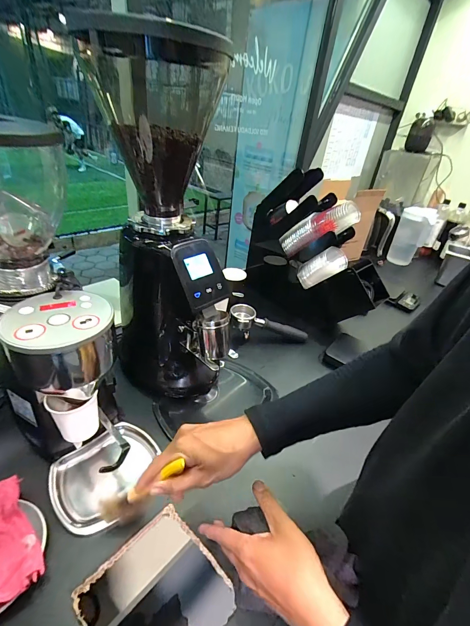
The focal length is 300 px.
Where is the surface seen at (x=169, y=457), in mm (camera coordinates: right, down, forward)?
(-77, 169, 348)

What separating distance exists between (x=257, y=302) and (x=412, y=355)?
0.683 metres

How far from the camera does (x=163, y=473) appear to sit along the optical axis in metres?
0.348

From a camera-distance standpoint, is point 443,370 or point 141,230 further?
point 141,230

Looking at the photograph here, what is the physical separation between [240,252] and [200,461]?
1.843 m

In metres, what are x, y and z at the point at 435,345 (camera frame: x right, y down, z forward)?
(0.232, 0.038, 0.343)

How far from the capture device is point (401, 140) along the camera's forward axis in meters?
1.521

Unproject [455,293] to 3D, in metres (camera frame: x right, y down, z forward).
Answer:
(0.237, -0.021, 0.320)

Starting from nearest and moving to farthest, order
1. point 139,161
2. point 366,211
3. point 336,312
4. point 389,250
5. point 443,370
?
point 443,370, point 139,161, point 336,312, point 366,211, point 389,250

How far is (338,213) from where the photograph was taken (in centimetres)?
76.5

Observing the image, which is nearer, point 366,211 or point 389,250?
point 366,211

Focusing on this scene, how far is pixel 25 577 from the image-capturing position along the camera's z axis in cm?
34.9

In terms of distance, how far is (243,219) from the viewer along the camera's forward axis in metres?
1.985

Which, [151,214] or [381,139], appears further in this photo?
[381,139]

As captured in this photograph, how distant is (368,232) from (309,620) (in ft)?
4.304

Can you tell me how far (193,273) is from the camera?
0.495 metres

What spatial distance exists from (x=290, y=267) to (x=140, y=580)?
0.931 m

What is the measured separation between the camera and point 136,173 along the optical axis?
1.450 feet

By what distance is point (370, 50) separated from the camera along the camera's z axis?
3.596 ft

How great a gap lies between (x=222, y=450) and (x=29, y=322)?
267mm

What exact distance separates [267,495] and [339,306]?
2.603 feet

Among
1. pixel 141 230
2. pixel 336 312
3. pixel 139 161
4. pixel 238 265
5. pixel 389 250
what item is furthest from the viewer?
pixel 238 265

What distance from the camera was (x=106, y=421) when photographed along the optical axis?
0.498 m
